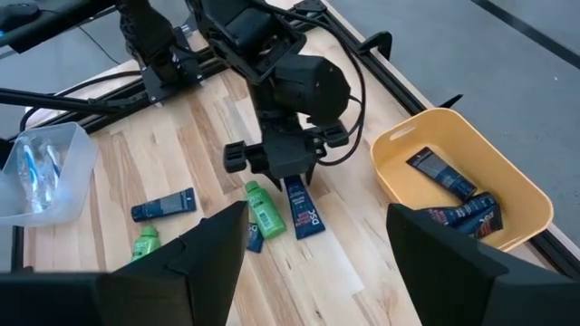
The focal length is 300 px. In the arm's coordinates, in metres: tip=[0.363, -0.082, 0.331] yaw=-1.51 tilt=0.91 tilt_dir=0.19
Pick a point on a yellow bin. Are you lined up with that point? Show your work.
Yellow bin: pixel (438, 129)
Where the gripper would land, going straight down: (338, 305)
Offset right in the image ≈ 0.174 m
Offset up in the image ≈ 0.242 m
Image right, in the arm's axes = (cos(yaw), sin(yaw)) = (cos(-1.51), sin(-1.51)) = (0.061, -0.998)
Image up, in the arm's axes = (-sin(yaw), cos(yaw)) = (0.998, 0.061)
Move = offset right × image right + offset up × image up = 0.174 × (0.061, -0.998) + 0.242 × (0.998, 0.061) = (0.252, -0.159) m
New position = tip + move = (0.363, -0.082) + (0.252, -0.159) = (0.615, -0.241) m
Distance to move = √(0.252² + (-0.159)²) = 0.298 m
Lined up (within 0.02 m)? 0.298 ≥ 0.02, so no
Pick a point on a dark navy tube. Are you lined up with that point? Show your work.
Dark navy tube: pixel (426, 161)
Where the gripper would land, going straight down: (338, 305)
Offset right in the image ≈ 0.154 m
Offset up in the image ≈ 0.202 m
Image right, in the arm's axes = (cos(yaw), sin(yaw)) = (cos(-1.51), sin(-1.51)) = (0.061, -0.998)
Image up, in the arm's axes = (-sin(yaw), cos(yaw)) = (0.998, 0.061)
Move = offset right × image right + offset up × image up = 0.154 × (0.061, -0.998) + 0.202 × (0.998, 0.061) = (0.211, -0.141) m
New position = tip + move = (0.363, -0.082) + (0.211, -0.141) = (0.574, -0.223) m
Distance to move = √(0.211² + (-0.141)²) = 0.254 m
Lined up (within 0.02 m)? 0.254 ≥ 0.02, so no
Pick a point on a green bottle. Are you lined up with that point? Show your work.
Green bottle: pixel (268, 220)
Where the gripper would land, going straight down: (338, 305)
Offset right in the image ≈ -0.096 m
Offset up in the image ≈ 0.117 m
Image right, in the arm's axes = (cos(yaw), sin(yaw)) = (cos(-1.51), sin(-1.51)) = (0.061, -0.998)
Image up, in the arm's axes = (-sin(yaw), cos(yaw)) = (0.998, 0.061)
Move = offset right × image right + offset up × image up = -0.096 × (0.061, -0.998) + 0.117 × (0.998, 0.061) = (0.111, 0.103) m
New position = tip + move = (0.363, -0.082) + (0.111, 0.103) = (0.474, 0.021) m
Distance to move = √(0.111² + 0.103²) = 0.151 m
Lined up (within 0.02 m)? 0.151 ≥ 0.02, so no
